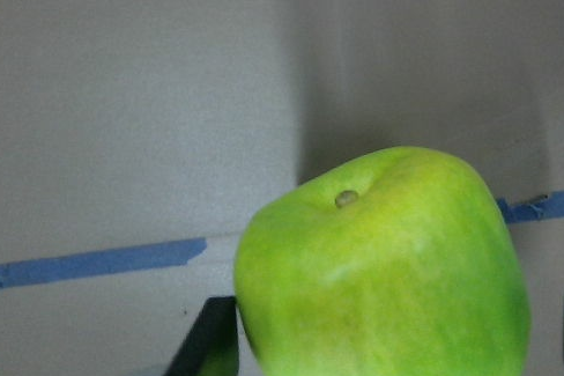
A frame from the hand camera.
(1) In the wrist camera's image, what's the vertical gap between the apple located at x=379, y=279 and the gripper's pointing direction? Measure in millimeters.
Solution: up by 23
